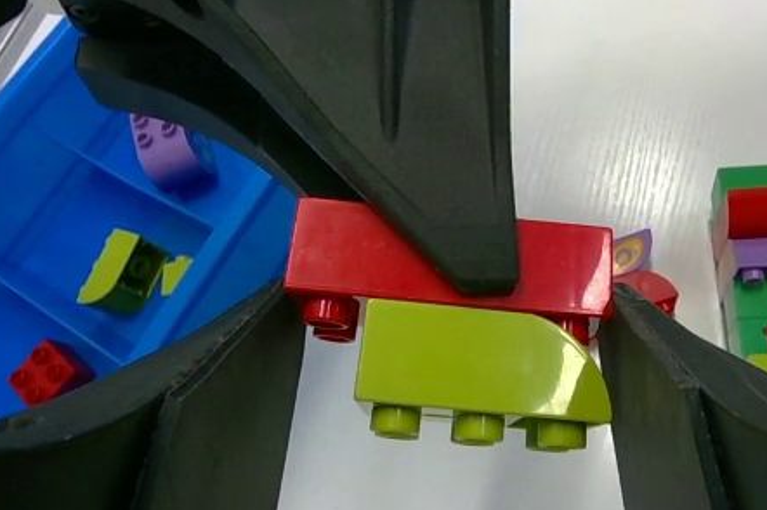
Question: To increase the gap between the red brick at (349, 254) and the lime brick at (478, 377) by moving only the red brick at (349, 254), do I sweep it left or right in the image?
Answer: left

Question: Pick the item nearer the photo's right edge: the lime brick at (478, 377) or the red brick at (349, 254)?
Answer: the lime brick

